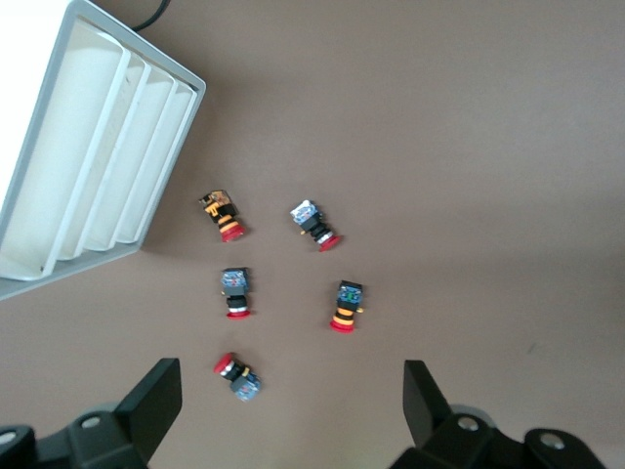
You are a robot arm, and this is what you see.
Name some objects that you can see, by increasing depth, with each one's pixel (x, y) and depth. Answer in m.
white plastic rack: [109, 118], 0.392 m
small toy figure: [307, 215], 0.559 m
small toy figure: [218, 204], 0.561 m
small toy figure: [350, 294], 0.571 m
small toy figure: [234, 280], 0.582 m
small toy figure: [245, 385], 0.613 m

